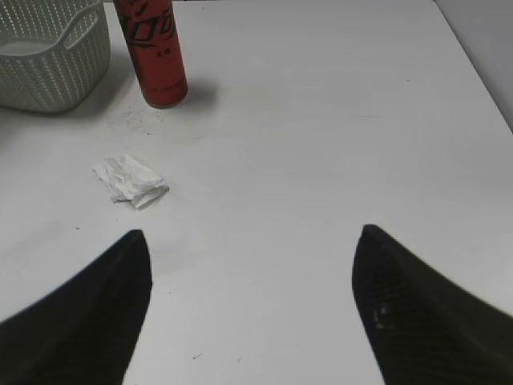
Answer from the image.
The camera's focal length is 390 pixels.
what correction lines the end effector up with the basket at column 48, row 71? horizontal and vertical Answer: left 200 mm, then up 6 mm
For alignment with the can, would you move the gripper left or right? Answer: left
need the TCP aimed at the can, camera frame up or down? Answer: up
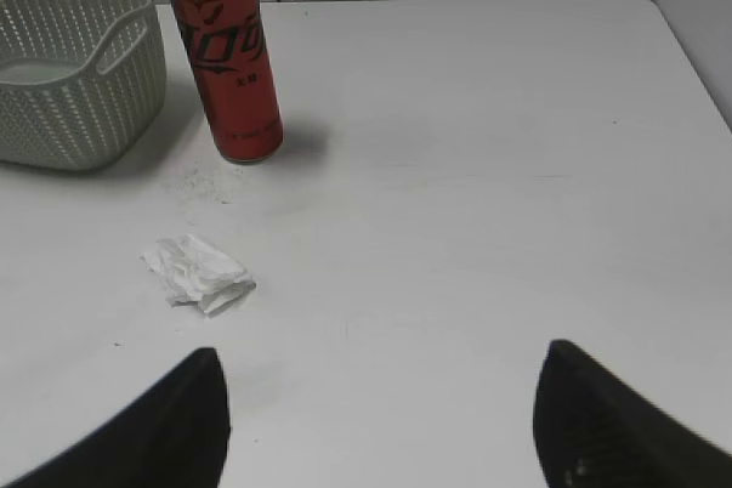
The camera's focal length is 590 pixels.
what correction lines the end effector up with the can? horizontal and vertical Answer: left 96 mm, then up 27 mm
